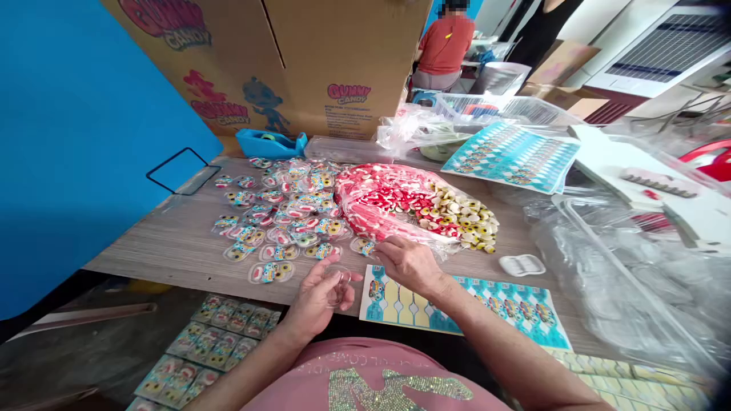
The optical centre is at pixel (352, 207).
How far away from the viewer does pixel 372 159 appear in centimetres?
57.5

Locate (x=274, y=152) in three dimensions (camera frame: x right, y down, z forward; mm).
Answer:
(-241, -224, 557)

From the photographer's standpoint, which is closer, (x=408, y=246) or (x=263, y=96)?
(x=408, y=246)

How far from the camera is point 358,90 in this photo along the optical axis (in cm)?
42.6

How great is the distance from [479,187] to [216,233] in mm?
728

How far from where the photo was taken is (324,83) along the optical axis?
0.424 metres

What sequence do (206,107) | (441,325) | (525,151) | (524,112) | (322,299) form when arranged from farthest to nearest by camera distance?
(524,112)
(206,107)
(525,151)
(441,325)
(322,299)

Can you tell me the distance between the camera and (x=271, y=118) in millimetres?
560

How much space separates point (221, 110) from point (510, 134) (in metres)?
0.854

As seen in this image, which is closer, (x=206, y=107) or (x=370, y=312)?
(x=370, y=312)

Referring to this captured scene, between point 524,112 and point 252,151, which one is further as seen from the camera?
point 524,112

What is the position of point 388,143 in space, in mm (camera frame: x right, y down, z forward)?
(97, -233, 498)

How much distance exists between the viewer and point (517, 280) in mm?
360

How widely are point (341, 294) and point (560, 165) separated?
0.616 m

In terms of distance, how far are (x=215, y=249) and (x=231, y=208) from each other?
132mm

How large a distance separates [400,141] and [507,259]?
1.482 ft

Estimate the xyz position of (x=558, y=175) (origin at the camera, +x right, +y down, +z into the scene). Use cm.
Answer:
(44.9, -9.0, 39.3)

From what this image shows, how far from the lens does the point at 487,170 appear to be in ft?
1.406

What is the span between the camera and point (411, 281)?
0.843 feet

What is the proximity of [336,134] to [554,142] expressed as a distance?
622 mm

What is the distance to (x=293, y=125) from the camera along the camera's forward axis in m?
0.570

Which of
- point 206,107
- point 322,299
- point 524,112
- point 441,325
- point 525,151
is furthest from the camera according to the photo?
point 524,112

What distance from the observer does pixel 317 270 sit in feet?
1.003
